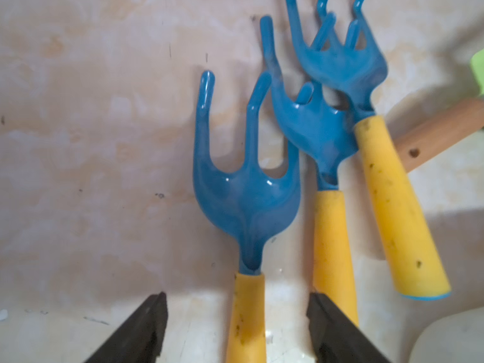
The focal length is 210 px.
how much further does the gripper need to advance to be level with the yellow handle at (411, 254)
[A] 0.7 in [B] 0.4 in [C] 0.2 in [D] 1.2 in
Answer: [D]
Sideways, where's the yellow handle at (411, 254) compared to the fingertips?
[A] right by 4.0 in [B] left by 4.0 in
Answer: [A]
